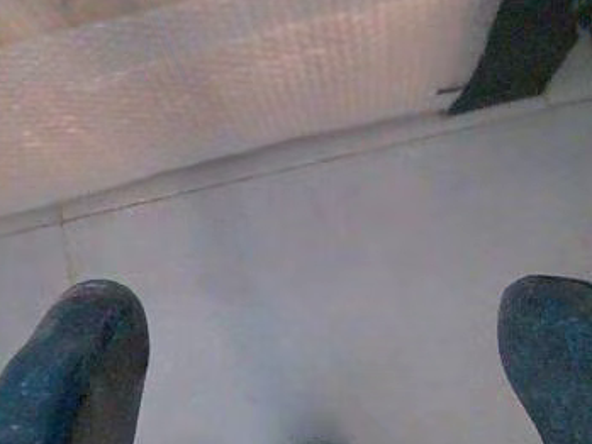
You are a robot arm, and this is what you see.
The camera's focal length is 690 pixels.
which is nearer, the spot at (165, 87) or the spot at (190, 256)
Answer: The spot at (165, 87).
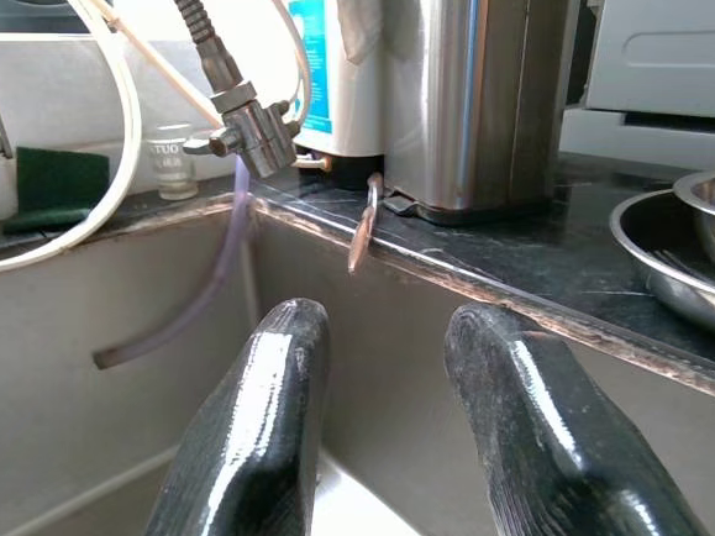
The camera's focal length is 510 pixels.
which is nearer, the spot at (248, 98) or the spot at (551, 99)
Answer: The spot at (248, 98).
